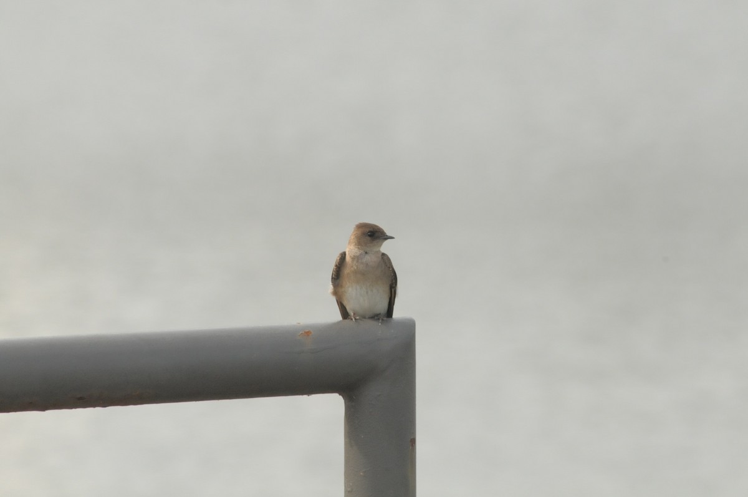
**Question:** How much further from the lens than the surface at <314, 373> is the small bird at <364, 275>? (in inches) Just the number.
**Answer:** 18.1

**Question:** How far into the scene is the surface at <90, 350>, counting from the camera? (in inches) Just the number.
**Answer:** 23.9

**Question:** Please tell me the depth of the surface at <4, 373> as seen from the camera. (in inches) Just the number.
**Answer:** 23.7

